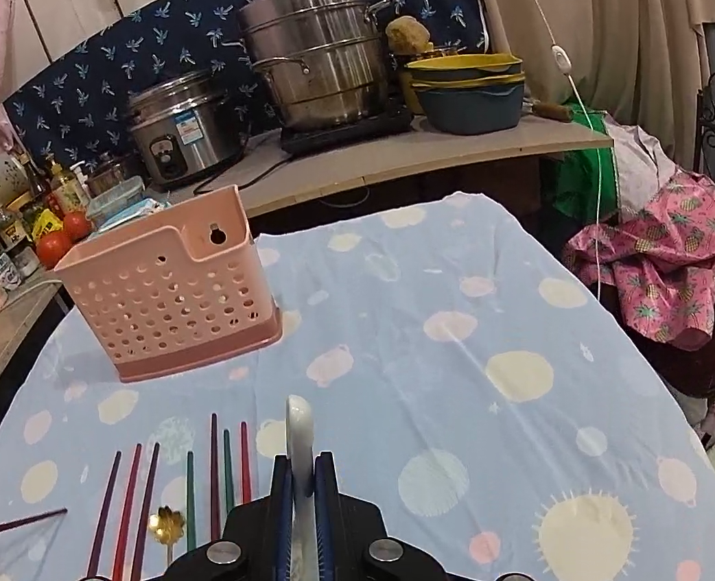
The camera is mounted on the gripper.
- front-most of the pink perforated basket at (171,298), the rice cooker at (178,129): the pink perforated basket
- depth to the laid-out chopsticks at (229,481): 27.2 centimeters
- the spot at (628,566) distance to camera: 16.7 centimeters
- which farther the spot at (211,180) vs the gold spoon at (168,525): the spot at (211,180)
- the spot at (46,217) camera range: 89.7 centimeters
